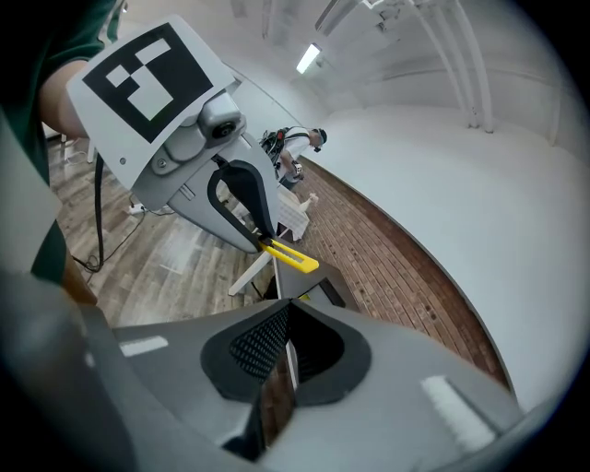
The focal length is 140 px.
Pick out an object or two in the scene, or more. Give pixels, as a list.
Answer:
- knife (293,256)

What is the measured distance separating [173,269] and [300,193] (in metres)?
2.331

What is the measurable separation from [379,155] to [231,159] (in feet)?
6.121

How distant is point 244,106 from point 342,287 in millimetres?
4308

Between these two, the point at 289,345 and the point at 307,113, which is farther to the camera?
the point at 307,113

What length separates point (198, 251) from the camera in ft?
3.847

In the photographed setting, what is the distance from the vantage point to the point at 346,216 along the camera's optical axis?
1.572m

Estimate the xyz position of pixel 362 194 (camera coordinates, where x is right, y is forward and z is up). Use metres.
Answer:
(0.721, 1.369, 0.390)

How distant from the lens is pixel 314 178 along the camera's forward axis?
2.540 metres

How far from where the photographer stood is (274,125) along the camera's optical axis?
10.424 ft

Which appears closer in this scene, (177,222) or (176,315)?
(176,315)

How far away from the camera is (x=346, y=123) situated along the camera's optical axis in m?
2.353

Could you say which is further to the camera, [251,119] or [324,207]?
[251,119]

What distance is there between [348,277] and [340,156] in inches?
71.04

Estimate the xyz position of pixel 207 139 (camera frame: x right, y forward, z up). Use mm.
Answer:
(-61, 79, 65)

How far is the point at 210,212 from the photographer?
3.97 inches

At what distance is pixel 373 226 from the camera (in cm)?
124.9

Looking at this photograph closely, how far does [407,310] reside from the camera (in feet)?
2.429
